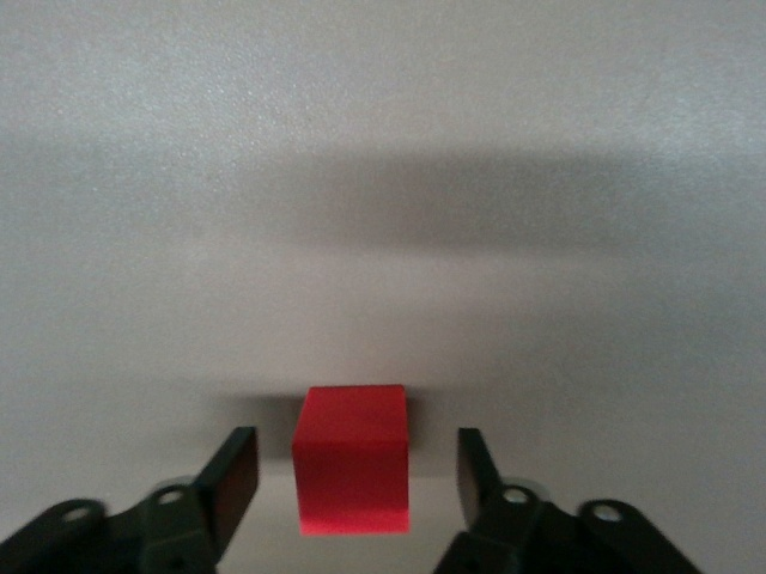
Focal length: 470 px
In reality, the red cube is 3.4cm wide.
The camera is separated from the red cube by 13.6cm.
